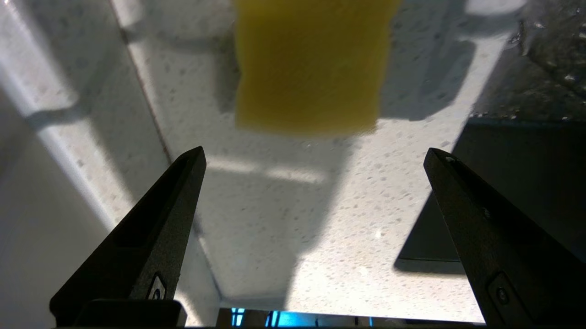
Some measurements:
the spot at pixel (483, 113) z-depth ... 376 millimetres
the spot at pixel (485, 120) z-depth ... 375 millimetres
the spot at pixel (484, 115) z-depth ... 375 millimetres
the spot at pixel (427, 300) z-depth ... 285 millimetres
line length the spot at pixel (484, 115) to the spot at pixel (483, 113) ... 4 millimetres
